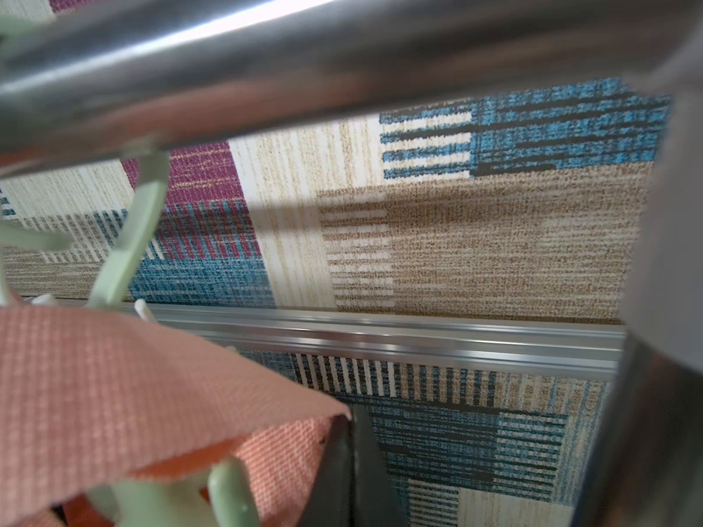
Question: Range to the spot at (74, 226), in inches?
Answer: It's roughly 14.6 in from the lens.

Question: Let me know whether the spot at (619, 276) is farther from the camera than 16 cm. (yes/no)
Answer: yes

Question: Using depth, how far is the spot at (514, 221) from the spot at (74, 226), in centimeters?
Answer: Looks like 50.4 cm.

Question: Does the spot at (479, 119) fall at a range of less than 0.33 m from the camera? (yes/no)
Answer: yes

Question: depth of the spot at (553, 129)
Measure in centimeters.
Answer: It's 22.3 cm away.

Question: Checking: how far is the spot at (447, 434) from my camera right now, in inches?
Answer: The depth is 15.0 in.

